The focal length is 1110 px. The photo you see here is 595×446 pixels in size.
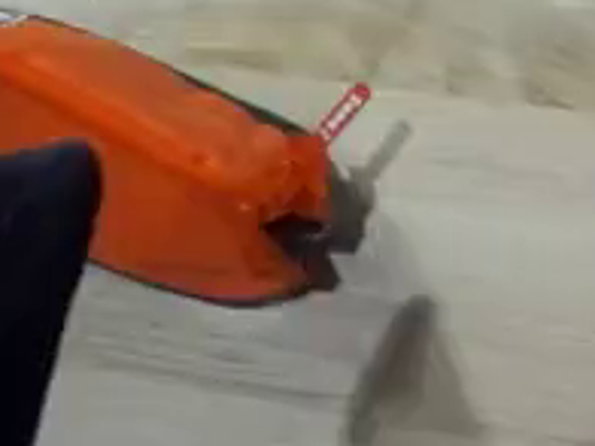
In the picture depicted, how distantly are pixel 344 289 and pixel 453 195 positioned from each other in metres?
0.059

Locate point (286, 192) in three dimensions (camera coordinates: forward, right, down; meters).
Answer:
(0.398, -0.004, -0.011)

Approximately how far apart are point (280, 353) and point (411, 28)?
149mm

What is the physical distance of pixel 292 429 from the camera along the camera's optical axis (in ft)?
1.484

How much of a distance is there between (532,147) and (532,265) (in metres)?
0.049

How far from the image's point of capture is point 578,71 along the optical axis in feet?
1.510

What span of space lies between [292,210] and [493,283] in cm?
9.5

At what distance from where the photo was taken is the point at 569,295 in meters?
0.443

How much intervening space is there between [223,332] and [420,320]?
0.081 metres

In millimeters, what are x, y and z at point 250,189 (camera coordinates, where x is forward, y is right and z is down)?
(392, -16, -12)

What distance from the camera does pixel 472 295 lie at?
450 mm

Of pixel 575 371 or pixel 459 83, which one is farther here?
pixel 459 83

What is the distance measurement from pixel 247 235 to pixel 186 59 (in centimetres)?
12.5

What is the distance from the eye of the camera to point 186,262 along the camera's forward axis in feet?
1.386

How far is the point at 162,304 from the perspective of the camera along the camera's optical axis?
0.472 meters

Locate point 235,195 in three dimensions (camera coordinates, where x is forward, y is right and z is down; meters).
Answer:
(0.392, -0.022, -0.010)

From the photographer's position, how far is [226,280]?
42.9 cm

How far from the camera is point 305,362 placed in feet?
1.498

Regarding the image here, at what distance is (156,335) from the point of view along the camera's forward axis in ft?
1.542
